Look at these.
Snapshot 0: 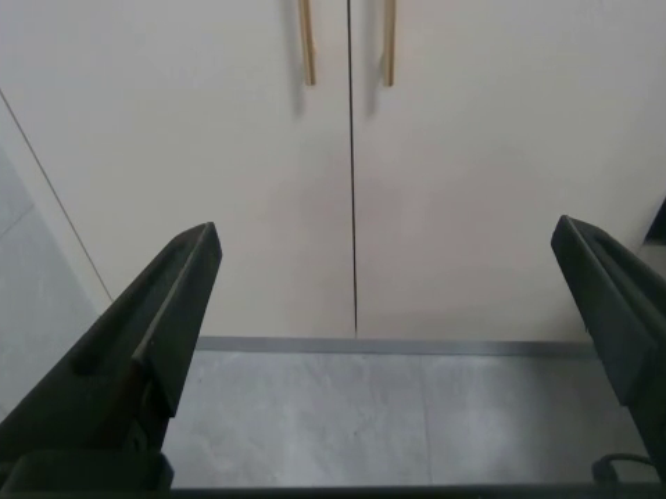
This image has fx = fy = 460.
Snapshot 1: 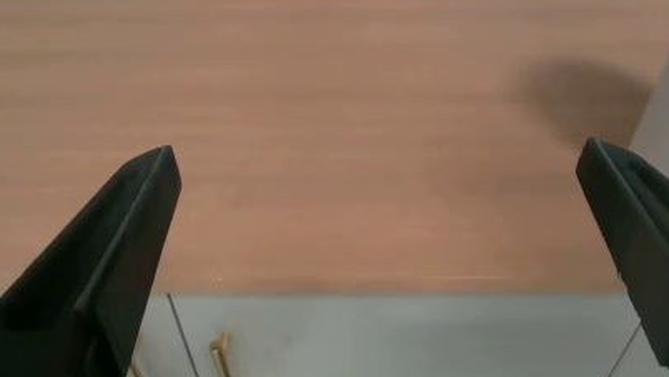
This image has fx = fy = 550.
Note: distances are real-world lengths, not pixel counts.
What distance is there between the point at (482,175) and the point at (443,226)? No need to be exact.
0.08 m.

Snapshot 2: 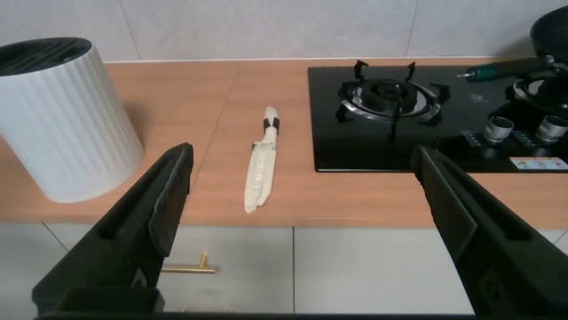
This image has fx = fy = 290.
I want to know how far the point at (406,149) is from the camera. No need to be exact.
0.52 m.

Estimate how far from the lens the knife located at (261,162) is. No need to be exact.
0.49 m.

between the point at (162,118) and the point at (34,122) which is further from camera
The point at (162,118).

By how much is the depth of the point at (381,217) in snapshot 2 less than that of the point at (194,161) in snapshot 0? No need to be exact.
0.17 m.

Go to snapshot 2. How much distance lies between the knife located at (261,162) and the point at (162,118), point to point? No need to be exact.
0.27 m.

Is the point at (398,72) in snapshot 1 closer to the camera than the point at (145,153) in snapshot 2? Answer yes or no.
No.

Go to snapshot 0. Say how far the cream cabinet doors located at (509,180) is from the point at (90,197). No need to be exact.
0.57 m.

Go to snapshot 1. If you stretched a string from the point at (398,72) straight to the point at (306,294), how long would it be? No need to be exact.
0.34 m.

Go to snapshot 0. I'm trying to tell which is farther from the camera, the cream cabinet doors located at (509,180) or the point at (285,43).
The cream cabinet doors located at (509,180).

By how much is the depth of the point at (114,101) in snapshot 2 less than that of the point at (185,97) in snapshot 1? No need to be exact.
0.18 m.

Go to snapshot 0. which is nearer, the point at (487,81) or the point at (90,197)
The point at (487,81).

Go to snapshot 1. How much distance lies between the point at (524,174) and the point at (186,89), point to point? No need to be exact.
0.38 m.

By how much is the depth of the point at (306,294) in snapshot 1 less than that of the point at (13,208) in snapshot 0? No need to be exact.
0.20 m.

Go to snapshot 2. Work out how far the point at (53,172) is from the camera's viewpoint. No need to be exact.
0.41 m.

